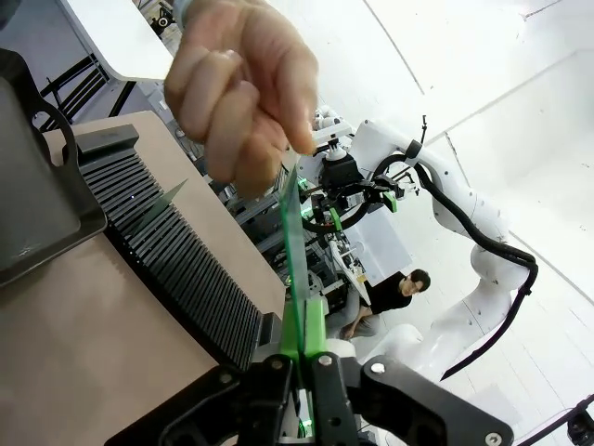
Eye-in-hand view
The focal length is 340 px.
### The spot at [538, 117] is how far from the camera in centimetres? Just the number.
362

### In terms of distance from the camera, does the spot at [556, 285] exceed the spot at [51, 43]?
Yes

### How far off is the spot at [538, 117] from the spot at [535, 80] in centimetres? Just the number.
53

### Judging from the image, how far is the spot at [134, 181] from the spot at [516, 271] in centimetres? Just the number.
77

### Would you say the spot at [431, 238] sits under 200 centimeters away from the camera?
No

### Along the viewing direction, how far away is the spot at [535, 80] in centimetres? Just the number.
340

### Quick one: depth of the spot at [516, 271] in centimetres? Just the number.
61

